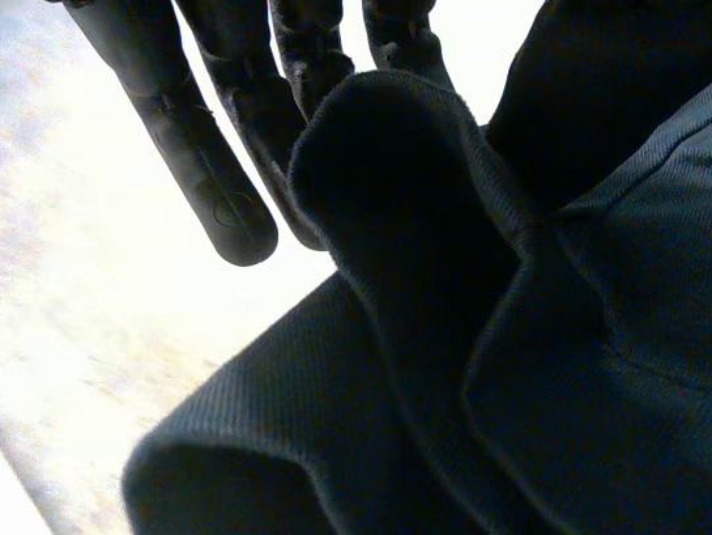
Please report the distance between the lens and pixel <37, 432>. Reply in plain English.
Pixel <37, 432> has a depth from the camera of 77.3 cm.
From the camera, how far is pixel <29, 424>? Reply in plain English.
Seen from the camera, pixel <29, 424> lies at a depth of 77.9 cm.
How much distance lies between pixel <131, 438> and pixel <37, 432>, point to point? Reply in plain English.
From pixel <131, 438> to pixel <37, 432> it is 14.5 cm.
Estimate the true distance between pixel <60, 161> and pixel <29, 424>. Reply in plain English.
A string stretched from pixel <60, 161> to pixel <29, 424> would measure 44.4 cm.
Pixel <60, 161> and pixel <160, 340>: which one is nearer to the camera? Reply in plain English.
Of pixel <60, 161> and pixel <160, 340>, the one in front from the camera's view is pixel <160, 340>.
How far is pixel <199, 310> to pixel <52, 454>? Reply in plain English.
The 3D distance between pixel <199, 310> and pixel <52, 454> comes to 28.5 cm.
How far is pixel <199, 310> from where the picture was taken? Reply in plain English.
From the viewpoint of this photo, pixel <199, 310> is 80.5 cm away.
